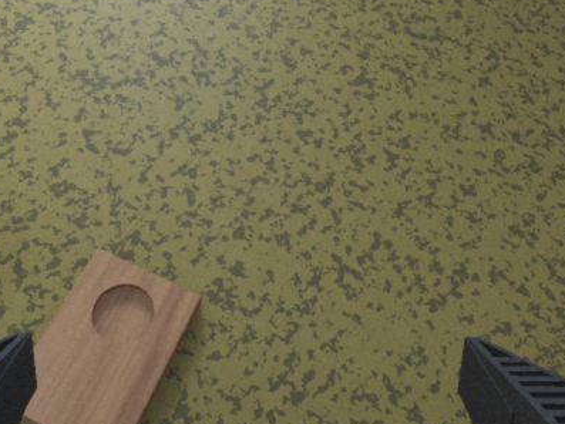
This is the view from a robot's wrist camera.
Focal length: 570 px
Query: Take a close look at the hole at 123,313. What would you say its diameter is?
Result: About 1 in.
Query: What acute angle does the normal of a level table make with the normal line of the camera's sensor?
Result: About 28°.
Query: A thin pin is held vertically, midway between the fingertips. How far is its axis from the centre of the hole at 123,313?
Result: About 2 in.
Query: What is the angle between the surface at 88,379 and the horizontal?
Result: About 0°.
